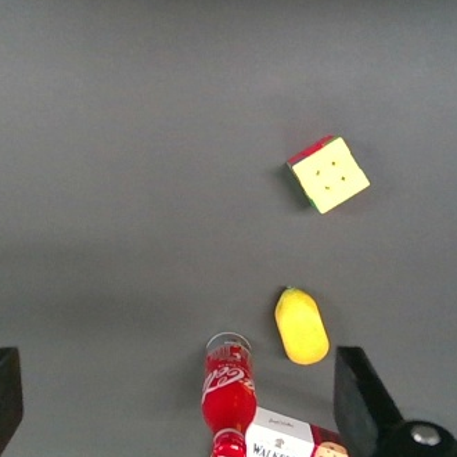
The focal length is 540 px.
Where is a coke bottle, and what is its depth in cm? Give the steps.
Pixel: (229, 388)
Opposite edges: (202, 403), (255, 403)
Size in the image = 255 − 202 = 53 px
Real size ≈ 4.9 cm
Depth = focal length × real size ÷ size in the image = 540 × 4.9 ÷ 53 = 49.9 cm
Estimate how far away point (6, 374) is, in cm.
13.1
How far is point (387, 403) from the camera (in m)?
0.108
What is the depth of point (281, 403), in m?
0.610
